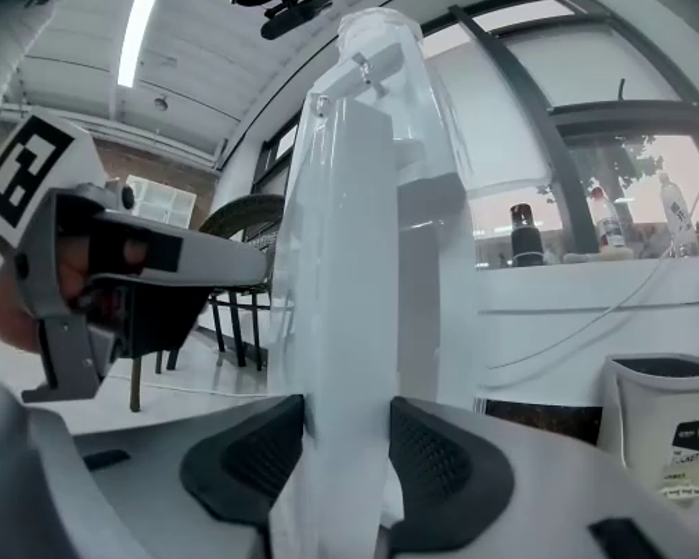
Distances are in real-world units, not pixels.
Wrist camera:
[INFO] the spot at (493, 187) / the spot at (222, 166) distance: 3773mm.
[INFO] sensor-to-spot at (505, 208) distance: 691mm.
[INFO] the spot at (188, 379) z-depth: 615mm.
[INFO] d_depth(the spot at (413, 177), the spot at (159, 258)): 127mm.
